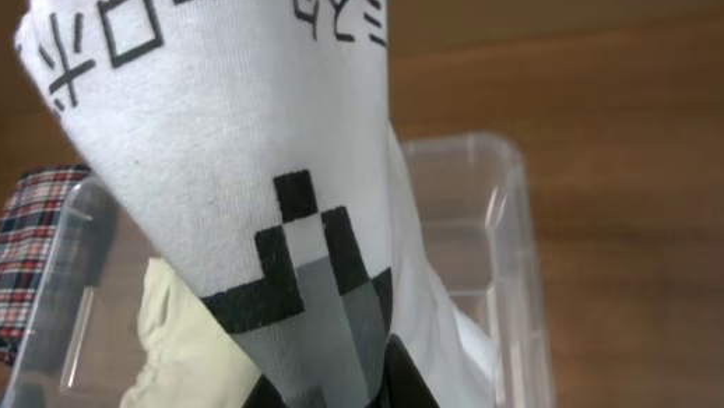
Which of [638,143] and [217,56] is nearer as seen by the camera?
[217,56]

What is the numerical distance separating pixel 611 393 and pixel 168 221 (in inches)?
15.74

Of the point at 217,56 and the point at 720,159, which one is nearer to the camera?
the point at 217,56

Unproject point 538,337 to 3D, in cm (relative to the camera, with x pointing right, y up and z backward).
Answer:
(10.3, -7.8, -27.0)

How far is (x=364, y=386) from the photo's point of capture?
0.250 feet

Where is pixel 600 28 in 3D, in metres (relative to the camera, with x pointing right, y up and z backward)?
(0.255, 0.188, -0.484)

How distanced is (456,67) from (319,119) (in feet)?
1.57

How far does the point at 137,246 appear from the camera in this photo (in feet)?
1.52

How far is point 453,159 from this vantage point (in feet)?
1.12

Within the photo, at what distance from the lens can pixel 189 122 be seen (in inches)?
2.47

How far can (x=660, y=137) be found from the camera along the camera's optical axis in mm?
430

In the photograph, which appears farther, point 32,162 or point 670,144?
point 32,162

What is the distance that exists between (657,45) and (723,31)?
0.194ft

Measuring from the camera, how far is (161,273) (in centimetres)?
41.3

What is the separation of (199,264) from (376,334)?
0.03 m

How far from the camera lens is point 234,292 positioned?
65mm

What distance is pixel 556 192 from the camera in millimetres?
433

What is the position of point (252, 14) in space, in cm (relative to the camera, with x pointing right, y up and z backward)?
(-1.6, 2.8, -6.6)

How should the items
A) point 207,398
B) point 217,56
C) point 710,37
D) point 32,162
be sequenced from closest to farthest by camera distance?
point 217,56 → point 207,398 → point 710,37 → point 32,162

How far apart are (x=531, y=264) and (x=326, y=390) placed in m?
0.24

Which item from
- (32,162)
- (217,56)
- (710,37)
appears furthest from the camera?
(32,162)

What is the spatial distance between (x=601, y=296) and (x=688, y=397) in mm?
89

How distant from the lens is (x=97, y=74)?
0.198ft
